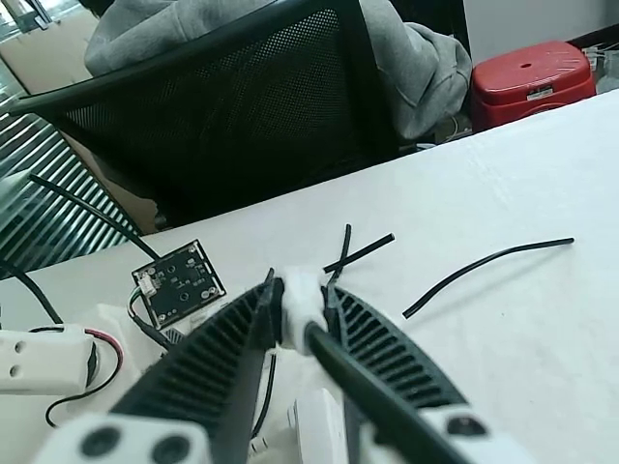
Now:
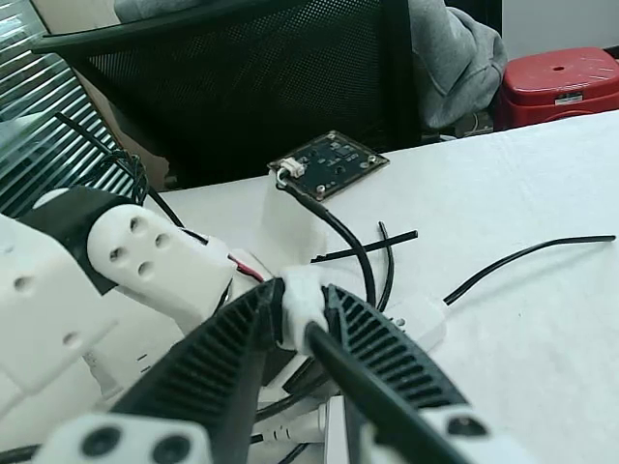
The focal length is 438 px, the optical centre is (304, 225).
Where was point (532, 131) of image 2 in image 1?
[501, 132]
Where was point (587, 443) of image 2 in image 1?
[580, 434]
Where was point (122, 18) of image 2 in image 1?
[93, 73]
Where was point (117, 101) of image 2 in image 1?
[98, 151]
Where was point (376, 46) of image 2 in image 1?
[341, 69]
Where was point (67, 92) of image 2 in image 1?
[50, 147]
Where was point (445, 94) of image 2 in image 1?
[415, 105]
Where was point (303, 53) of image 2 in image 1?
[271, 84]
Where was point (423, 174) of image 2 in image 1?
[399, 186]
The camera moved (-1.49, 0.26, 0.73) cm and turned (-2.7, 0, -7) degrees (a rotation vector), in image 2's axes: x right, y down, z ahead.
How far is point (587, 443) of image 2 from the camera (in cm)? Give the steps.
In image 1: (580, 434)
Lens distortion: small
Without the rotation = (580, 434) rotated by (2.7, 0, 7) degrees = (548, 440)
Shift in x = 548 - 587 = -39 px
Pixels from centre = 548 - 304 = 244 px
Depth = (focal length × move right - pixels from centre × move ahead) / shift = (438 × (-1.49) - 244 × 0.73) / (-39) = (-652.62 - 178.12) / (-39) = -830.74 / (-39) = 21.3 cm
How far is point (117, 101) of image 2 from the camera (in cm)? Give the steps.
In image 1: (98, 151)
Lens distortion: small
Without the rotation = (98, 151) rotated by (2.7, 0, 7) degrees = (108, 105)
Shift in x = 108 - 117 = -9 px, too small to triangulate
Depth by eye ≈ 56.9 cm
